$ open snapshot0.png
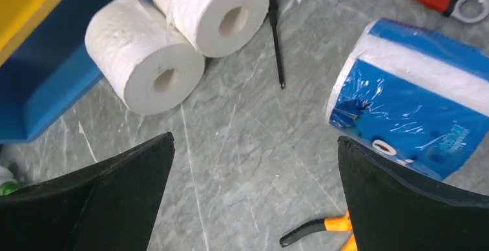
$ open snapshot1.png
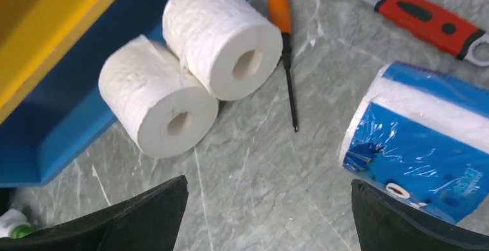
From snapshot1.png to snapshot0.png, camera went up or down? down
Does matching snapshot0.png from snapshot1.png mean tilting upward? no
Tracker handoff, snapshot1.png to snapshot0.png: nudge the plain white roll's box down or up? up
